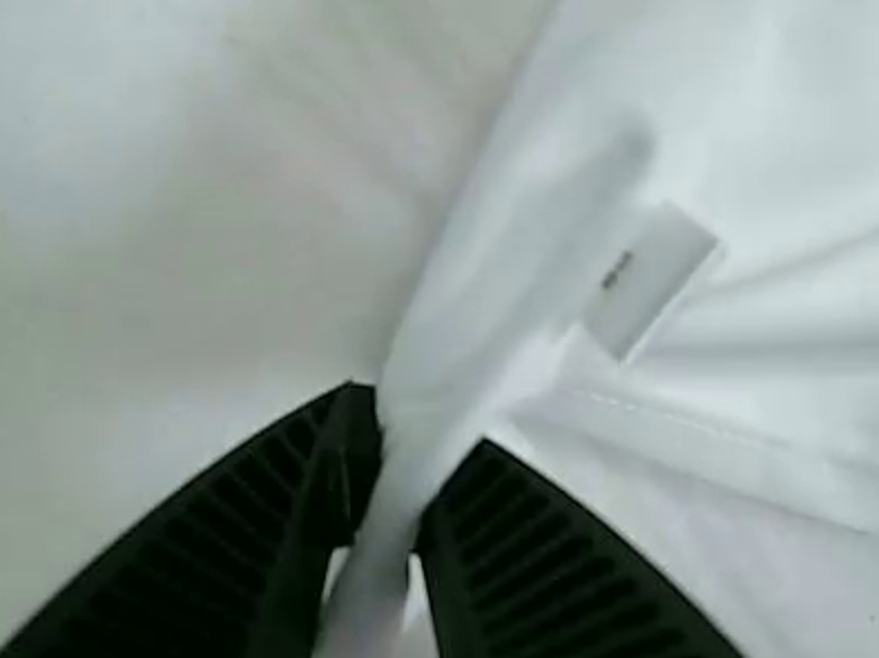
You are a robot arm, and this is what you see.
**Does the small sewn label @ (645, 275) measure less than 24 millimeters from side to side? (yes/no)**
yes

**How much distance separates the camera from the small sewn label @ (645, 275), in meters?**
0.153 meters

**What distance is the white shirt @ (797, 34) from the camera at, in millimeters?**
151 millimeters

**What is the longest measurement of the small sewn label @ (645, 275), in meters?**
0.023 meters

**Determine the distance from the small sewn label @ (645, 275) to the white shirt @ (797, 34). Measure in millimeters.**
42 millimeters

